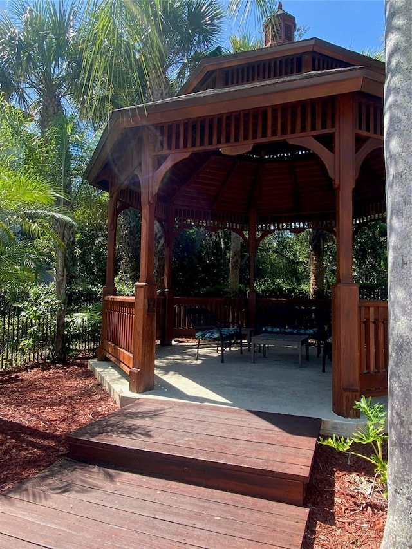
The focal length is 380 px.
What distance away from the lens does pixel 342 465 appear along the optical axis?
3.13 meters

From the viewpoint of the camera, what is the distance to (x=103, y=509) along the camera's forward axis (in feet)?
7.59

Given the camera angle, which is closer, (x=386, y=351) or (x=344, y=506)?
(x=344, y=506)

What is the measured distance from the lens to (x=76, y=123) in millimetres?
7633

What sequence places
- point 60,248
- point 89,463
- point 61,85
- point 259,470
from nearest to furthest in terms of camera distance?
point 259,470
point 89,463
point 60,248
point 61,85

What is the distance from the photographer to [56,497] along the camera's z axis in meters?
2.47

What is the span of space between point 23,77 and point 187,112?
7497 mm

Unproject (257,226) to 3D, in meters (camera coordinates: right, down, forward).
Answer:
(1.23, -1.16, 9.23)

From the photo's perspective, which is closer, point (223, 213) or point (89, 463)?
point (89, 463)

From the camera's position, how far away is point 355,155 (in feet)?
12.5

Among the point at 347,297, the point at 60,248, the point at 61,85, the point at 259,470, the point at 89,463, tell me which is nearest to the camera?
the point at 259,470

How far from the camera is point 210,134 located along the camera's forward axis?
4.71 metres

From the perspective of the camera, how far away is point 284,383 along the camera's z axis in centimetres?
484

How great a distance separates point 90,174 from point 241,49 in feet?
24.3

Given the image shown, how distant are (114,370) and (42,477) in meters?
3.13

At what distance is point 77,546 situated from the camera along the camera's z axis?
6.46ft

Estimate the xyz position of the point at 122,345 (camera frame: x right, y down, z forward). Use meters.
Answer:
(-1.18, 1.00, 5.40)

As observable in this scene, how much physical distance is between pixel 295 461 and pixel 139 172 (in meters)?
3.71

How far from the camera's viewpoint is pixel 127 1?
321 centimetres

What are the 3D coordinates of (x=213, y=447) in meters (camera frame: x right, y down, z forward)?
(0.06, 1.30, 2.87)

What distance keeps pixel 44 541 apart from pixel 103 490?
1.92 ft

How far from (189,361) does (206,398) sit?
2.29 m

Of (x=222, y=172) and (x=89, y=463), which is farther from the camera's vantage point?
(x=222, y=172)
